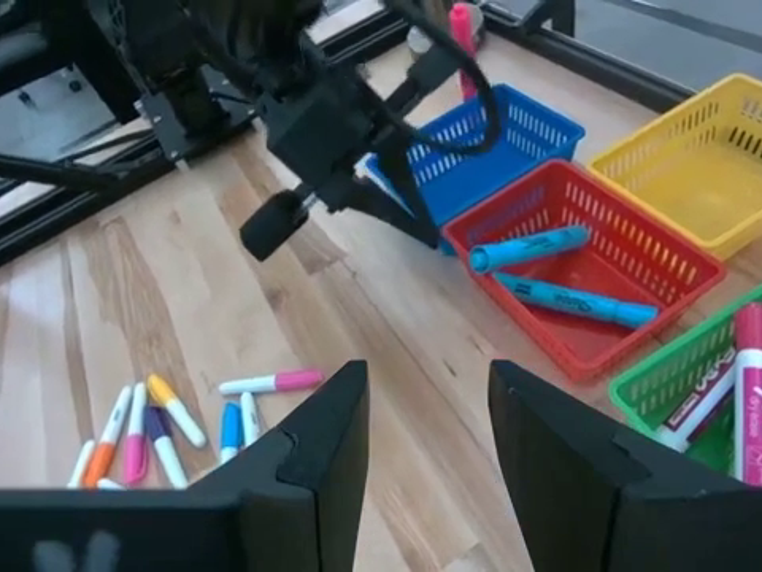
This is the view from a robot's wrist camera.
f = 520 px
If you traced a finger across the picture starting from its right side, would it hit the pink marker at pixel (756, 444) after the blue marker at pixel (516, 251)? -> No
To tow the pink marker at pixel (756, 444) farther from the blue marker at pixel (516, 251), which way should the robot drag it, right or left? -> Right
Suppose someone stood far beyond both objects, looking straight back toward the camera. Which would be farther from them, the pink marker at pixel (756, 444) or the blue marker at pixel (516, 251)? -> The pink marker
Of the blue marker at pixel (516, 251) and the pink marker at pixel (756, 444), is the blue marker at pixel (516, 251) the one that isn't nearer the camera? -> Yes
